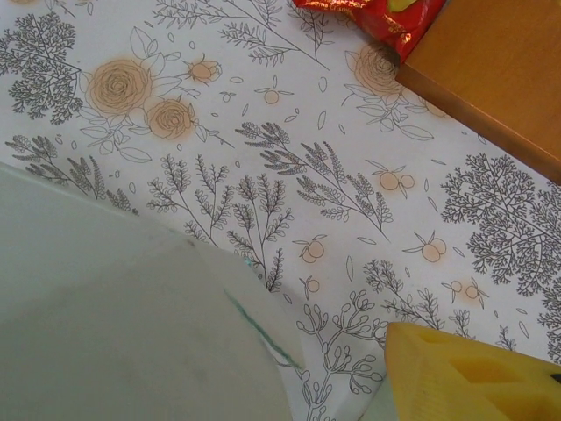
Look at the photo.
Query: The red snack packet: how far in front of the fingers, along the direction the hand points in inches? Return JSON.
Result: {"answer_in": 5.9}
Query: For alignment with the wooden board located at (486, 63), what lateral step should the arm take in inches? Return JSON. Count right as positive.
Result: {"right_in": 4.8}
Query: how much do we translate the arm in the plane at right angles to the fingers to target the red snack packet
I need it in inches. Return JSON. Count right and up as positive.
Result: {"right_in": 2.6, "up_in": 3.3}
